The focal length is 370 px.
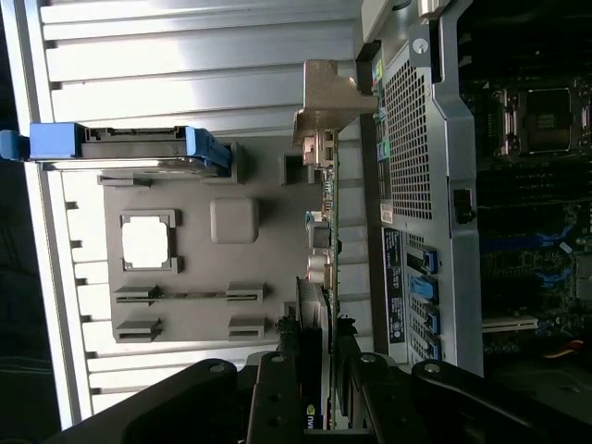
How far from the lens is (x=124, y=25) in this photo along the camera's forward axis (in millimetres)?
358

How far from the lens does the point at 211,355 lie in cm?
38.7

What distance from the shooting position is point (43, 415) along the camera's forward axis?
1.272m

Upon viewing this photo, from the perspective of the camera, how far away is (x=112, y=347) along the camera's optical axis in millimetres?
385

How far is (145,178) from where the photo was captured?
0.350 metres

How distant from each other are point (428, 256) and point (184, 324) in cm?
25.8

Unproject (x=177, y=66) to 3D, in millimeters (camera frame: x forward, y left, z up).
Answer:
(362, 118, 161)

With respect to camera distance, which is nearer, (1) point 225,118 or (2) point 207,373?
(2) point 207,373

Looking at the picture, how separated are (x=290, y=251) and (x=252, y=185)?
77mm

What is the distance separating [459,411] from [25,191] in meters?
1.459

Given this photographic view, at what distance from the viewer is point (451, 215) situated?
0.208 metres

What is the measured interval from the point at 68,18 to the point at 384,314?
0.433 meters

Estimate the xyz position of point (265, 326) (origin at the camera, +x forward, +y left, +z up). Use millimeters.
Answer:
(367, 30, -101)

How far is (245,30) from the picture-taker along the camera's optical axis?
0.359 m

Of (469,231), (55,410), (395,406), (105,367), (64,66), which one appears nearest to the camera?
(395,406)

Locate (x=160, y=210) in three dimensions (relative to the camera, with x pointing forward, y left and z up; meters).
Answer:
(0.356, 0.132, 0.016)

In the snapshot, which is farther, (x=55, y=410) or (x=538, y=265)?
(x=55, y=410)

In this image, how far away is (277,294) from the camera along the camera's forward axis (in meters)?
0.376

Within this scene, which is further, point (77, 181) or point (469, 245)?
point (77, 181)

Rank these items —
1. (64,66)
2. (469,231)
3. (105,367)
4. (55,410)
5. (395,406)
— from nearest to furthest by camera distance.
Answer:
1. (395,406)
2. (469,231)
3. (64,66)
4. (105,367)
5. (55,410)

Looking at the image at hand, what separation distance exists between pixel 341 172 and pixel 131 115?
22.0 cm

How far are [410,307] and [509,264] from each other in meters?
0.110

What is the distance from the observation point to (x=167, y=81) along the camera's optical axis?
0.363 metres
